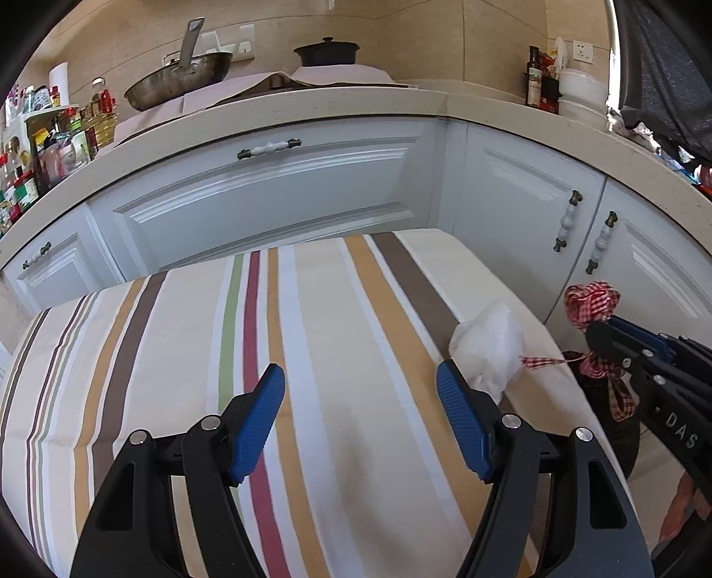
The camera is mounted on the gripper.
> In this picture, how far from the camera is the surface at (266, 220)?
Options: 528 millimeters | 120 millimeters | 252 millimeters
528 millimeters
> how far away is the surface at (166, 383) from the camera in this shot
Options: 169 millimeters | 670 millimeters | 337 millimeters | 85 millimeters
169 millimeters
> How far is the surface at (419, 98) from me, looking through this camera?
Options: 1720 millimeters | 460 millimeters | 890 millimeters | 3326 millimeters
460 millimeters
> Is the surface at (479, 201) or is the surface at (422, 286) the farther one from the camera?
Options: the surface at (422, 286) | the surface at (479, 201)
the surface at (479, 201)
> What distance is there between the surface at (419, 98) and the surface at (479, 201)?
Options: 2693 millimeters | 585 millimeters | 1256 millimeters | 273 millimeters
273 millimeters
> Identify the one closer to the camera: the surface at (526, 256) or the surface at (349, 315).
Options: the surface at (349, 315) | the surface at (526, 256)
the surface at (349, 315)
